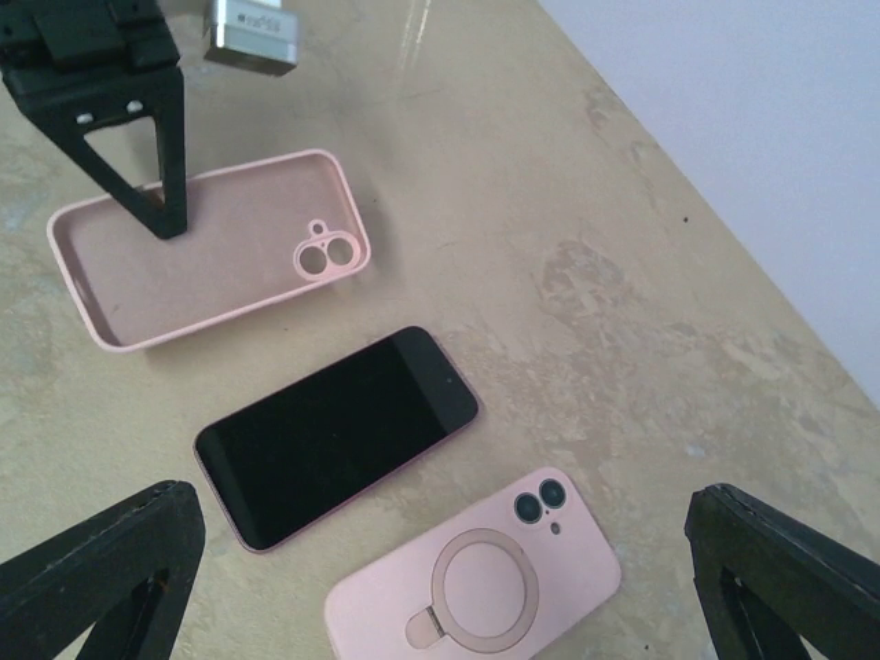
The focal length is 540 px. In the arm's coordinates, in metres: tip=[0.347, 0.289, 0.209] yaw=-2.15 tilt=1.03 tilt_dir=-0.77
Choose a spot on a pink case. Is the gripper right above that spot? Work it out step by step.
Pink case: pixel (277, 233)
Going straight down, the gripper lands at: (328, 599)
Offset right in the image ≈ -0.053 m
Offset up in the image ≈ 0.182 m
Image right, in the arm's axes = (cos(yaw), sin(yaw)) = (cos(-2.15), sin(-2.15)) = (-0.547, -0.837)
Image up, in the arm's axes = (-sin(yaw), cos(yaw)) = (0.837, -0.547)
Move = offset right × image right + offset up × image up = -0.053 × (-0.547, -0.837) + 0.182 × (0.837, -0.547) = (0.181, -0.055) m
New position = tip + move = (0.347, 0.289) + (0.181, -0.055) = (0.528, 0.234) m
Length of the move = √(0.181² + (-0.055)²) = 0.189 m
Lined up (within 0.02 m)? 0.189 ≥ 0.02, so no
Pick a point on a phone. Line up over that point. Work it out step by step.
Phone: pixel (297, 453)
Going straight down, the gripper lands at: (328, 599)
Offset right in the image ≈ -0.024 m
Offset up in the image ≈ 0.067 m
Image right, in the arm's axes = (cos(yaw), sin(yaw)) = (cos(-2.15), sin(-2.15)) = (-0.547, -0.837)
Image up, in the arm's axes = (-sin(yaw), cos(yaw)) = (0.837, -0.547)
Move = offset right × image right + offset up × image up = -0.024 × (-0.547, -0.837) + 0.067 × (0.837, -0.547) = (0.069, -0.017) m
New position = tip + move = (0.347, 0.289) + (0.069, -0.017) = (0.416, 0.272) m
Length of the move = √(0.069² + (-0.017)²) = 0.071 m
Lined up before the move (within 0.02 m)? 0.071 ≥ 0.02, so no
